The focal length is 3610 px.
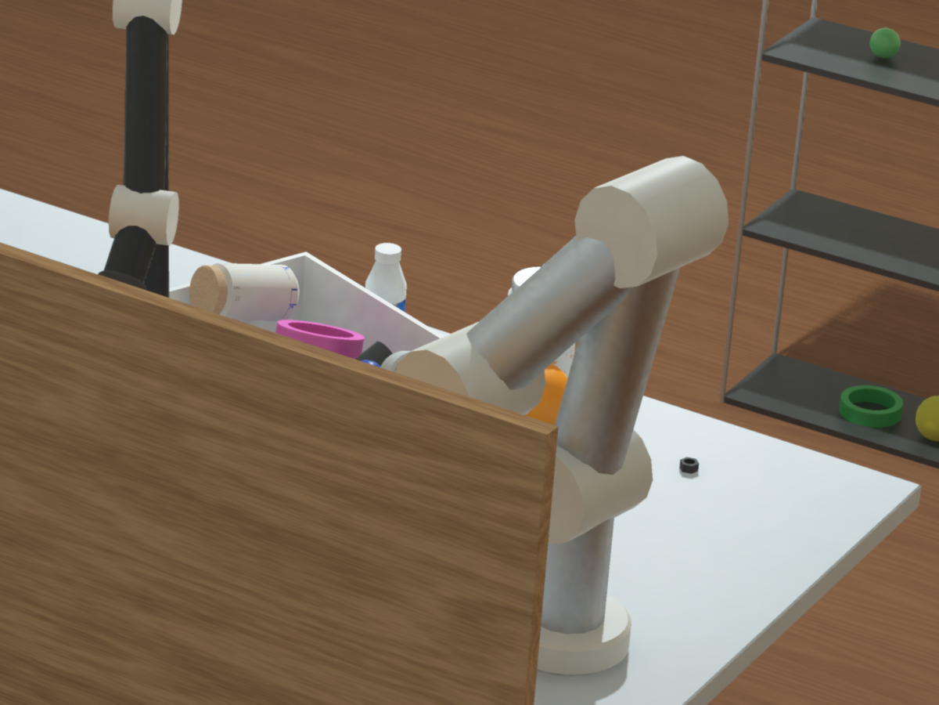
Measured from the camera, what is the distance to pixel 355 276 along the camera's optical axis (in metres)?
6.118

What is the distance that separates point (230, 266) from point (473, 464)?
999 mm

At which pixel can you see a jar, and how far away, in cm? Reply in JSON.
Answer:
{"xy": [246, 291], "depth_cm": 411.1}

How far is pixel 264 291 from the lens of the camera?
13.538ft

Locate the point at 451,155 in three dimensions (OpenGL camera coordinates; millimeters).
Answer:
(-34, 360, -6612)

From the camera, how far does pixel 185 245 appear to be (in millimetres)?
6185

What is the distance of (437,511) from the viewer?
10.560ft

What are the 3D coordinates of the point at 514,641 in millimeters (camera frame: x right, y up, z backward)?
(40, -257, -3226)

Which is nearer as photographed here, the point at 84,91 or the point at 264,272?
the point at 264,272

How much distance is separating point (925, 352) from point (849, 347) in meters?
0.127

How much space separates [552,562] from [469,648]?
0.394 metres

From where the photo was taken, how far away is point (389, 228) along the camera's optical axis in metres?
6.305

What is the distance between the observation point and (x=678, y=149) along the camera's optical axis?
6.710 m

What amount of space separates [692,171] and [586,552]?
1.380ft

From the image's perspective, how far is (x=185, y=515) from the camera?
3376mm

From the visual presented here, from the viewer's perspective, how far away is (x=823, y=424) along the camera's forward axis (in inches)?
225.19

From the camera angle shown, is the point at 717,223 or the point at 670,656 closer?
the point at 717,223

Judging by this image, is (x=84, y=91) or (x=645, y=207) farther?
(x=84, y=91)
